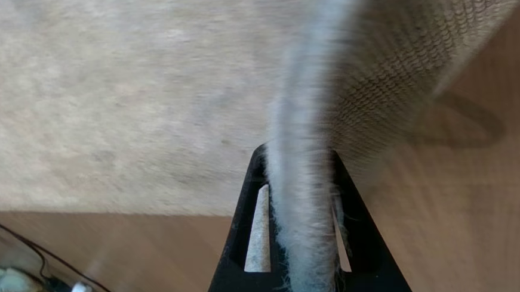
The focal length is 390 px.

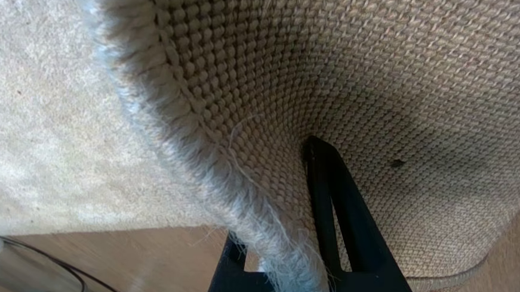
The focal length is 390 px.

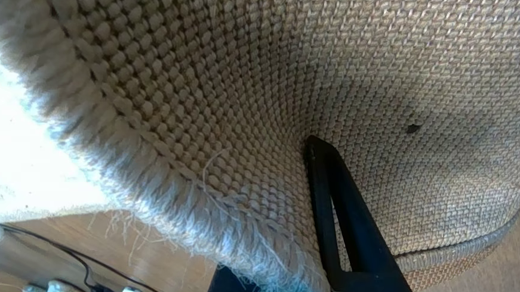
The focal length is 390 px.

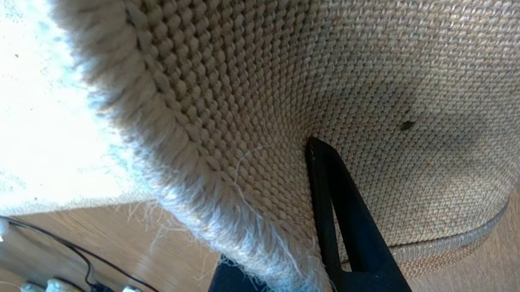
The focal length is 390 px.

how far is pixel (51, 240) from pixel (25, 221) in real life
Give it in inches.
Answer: 3.9 inches
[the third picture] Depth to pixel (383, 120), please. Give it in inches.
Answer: 5.7 inches
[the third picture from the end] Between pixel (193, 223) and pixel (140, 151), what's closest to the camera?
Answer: pixel (140, 151)
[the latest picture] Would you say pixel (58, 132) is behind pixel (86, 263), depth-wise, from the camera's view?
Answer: no
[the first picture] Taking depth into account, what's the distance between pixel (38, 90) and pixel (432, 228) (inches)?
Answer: 18.0 inches
